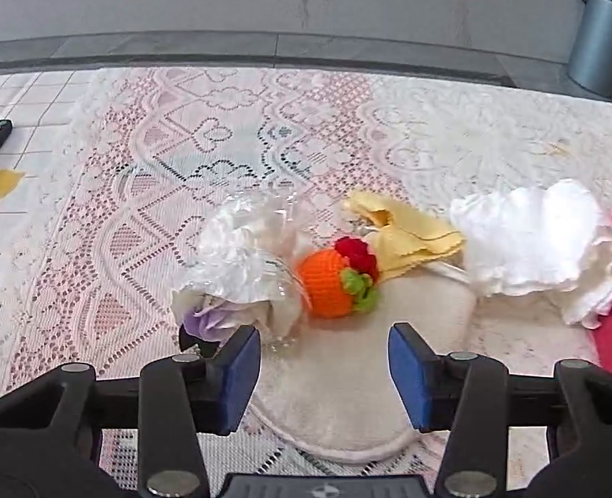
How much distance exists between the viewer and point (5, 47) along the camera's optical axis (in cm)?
157.1

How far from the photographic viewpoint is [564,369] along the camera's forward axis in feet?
0.304

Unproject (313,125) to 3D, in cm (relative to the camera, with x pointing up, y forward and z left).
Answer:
(12.0, 48.4, -0.7)

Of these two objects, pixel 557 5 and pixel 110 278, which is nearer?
pixel 110 278

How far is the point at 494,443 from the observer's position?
7.2 cm

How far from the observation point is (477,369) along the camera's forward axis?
0.324ft

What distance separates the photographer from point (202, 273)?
272 mm

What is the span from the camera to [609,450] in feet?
0.204

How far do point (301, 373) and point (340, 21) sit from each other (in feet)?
5.176

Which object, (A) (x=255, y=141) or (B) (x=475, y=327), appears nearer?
(B) (x=475, y=327)

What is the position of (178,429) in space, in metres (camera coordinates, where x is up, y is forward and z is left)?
(-0.029, 0.077, 0.021)

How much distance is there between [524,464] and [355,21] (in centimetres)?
163.2

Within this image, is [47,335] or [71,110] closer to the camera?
[47,335]

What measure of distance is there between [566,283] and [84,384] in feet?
1.000

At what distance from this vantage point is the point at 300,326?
30.9 cm

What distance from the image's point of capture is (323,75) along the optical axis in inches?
22.31

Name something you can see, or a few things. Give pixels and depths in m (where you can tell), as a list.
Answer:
- yellow cloth [407,228]: 0.346 m
- cream mat [356,380]: 0.290 m
- orange crochet fruit [334,283]: 0.297 m
- lace tablecloth [199,143]
- frilly white cloth [538,246]: 0.342 m

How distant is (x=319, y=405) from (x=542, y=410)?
0.200 metres
